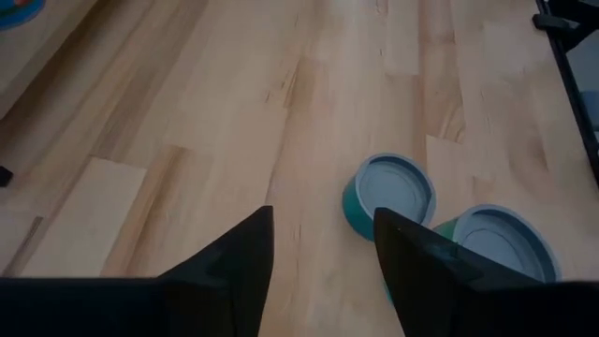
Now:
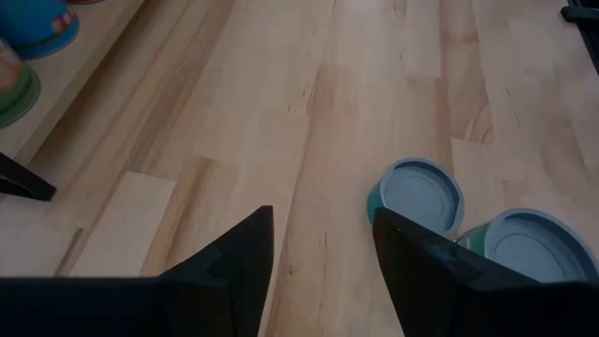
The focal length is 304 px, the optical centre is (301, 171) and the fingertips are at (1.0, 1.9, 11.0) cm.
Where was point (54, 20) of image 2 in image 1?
out of view
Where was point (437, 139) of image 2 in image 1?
[412, 136]
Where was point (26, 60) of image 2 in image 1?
out of view
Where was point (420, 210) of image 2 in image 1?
[394, 204]
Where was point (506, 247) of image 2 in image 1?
[473, 241]
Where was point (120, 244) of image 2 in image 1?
[84, 234]
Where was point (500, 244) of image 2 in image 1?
[467, 239]
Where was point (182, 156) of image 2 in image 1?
[154, 144]
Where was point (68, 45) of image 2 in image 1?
[30, 20]
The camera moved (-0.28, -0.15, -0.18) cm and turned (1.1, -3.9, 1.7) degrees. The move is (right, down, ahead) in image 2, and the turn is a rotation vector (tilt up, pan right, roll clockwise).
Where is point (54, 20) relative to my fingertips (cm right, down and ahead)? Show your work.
Match in image 1: out of view, so can't triangulate
Depth by eye ≈ 22.2 cm
Right of the camera ≈ -18.3 cm
Down from the camera ≈ -11.2 cm
From the fingertips = (right, down, depth) - fingertips = (-18.3, -11.2, 22.2) - (1.0, 1.9, 11.0) = (-19.3, -13.1, 11.2) cm
Between the fingers? no
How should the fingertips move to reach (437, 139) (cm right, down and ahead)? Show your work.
Match in image 1: (412, 136)
Lens distortion: small
With the camera's turn undone = (412, 136) rotated by (-1.1, 3.9, -1.7) degrees = (435, 137)
Parallax in x = 435 - 437 = -2 px, too small to triangulate
Depth by eye ≈ 29.5 cm
Right of the camera = (x - centre x) × depth / focal length = (437 - 301) × 29.5 / 304 = 13.2 cm
Down from the camera = (y - centre y) × depth / focal length = (139 - 171) × 29.5 / 304 = -3.1 cm
From the fingertips = (right, down, depth) - fingertips = (13.2, -3.1, 29.5) - (1.0, 1.9, 11.0) = (12.2, -5.0, 18.5) cm
Between the fingers? no
